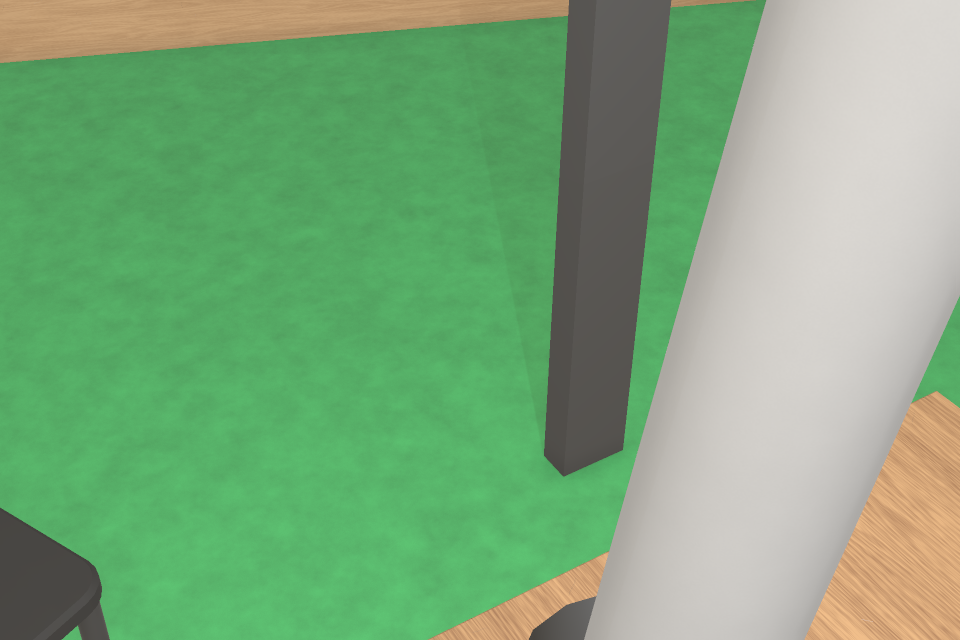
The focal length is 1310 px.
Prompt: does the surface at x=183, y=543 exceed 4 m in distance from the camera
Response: No

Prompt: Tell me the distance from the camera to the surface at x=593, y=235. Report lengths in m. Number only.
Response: 1.85

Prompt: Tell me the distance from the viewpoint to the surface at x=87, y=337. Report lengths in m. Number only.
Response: 2.41

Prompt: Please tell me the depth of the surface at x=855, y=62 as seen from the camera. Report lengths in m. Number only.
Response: 0.33

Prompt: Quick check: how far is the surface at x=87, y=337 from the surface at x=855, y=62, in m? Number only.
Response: 2.24

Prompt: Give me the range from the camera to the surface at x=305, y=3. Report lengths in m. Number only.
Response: 3.31

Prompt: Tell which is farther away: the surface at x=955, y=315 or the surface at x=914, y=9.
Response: surface at x=955, y=315

